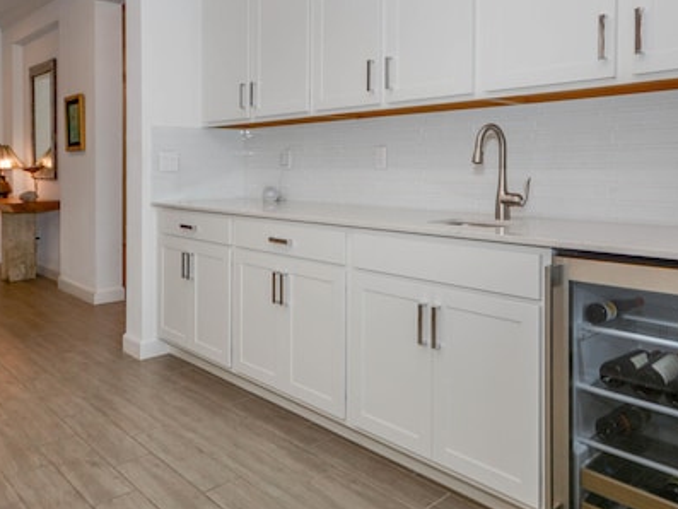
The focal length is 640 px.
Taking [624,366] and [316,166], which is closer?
[624,366]

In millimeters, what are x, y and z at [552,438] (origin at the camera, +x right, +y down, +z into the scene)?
(620, 533, 1818)

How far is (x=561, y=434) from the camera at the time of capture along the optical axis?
5.89 ft

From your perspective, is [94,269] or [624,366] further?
[94,269]

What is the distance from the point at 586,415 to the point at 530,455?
0.68ft

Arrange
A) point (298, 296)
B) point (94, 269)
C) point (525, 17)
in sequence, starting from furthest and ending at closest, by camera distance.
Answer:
point (94, 269) → point (298, 296) → point (525, 17)

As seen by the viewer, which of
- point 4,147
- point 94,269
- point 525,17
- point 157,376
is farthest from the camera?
point 4,147

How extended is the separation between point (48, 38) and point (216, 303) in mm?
4551

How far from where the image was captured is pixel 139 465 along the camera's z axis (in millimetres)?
2460

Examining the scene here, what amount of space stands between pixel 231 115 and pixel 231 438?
1.89 meters

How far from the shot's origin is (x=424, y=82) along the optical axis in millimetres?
2566

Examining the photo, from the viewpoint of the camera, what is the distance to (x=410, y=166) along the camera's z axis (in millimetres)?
3087

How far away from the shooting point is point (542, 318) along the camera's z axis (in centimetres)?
184

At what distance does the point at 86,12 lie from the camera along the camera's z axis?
5.51 metres

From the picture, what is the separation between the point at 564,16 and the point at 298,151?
2.00 meters

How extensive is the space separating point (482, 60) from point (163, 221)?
88.2 inches

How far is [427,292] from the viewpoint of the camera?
219 centimetres

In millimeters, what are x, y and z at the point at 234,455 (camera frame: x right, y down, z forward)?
(-415, 802, 2537)

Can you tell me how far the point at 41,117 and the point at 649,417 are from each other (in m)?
6.58

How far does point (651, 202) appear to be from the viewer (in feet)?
7.14

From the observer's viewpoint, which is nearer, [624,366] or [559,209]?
[624,366]

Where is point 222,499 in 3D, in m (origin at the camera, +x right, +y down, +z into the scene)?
(-0.40, 0.85, 2.19)

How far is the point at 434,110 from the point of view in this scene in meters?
2.81
